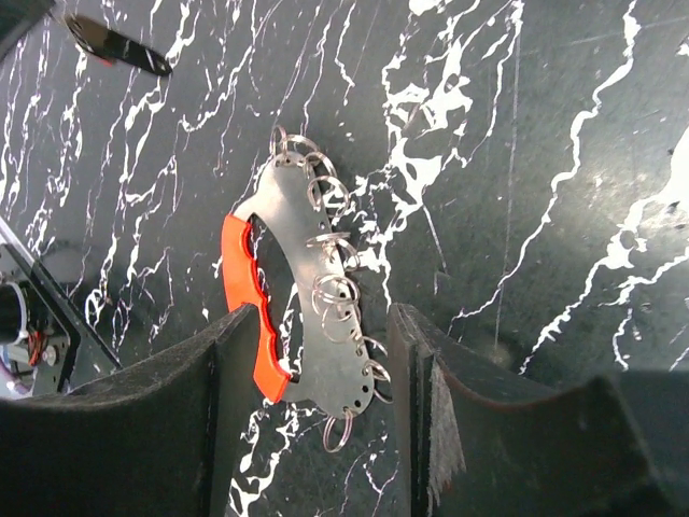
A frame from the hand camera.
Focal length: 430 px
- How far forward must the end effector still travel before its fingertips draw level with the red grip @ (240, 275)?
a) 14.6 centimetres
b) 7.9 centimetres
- b) 7.9 centimetres
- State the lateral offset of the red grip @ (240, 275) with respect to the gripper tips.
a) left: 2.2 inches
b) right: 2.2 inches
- a) left: 2.2 inches
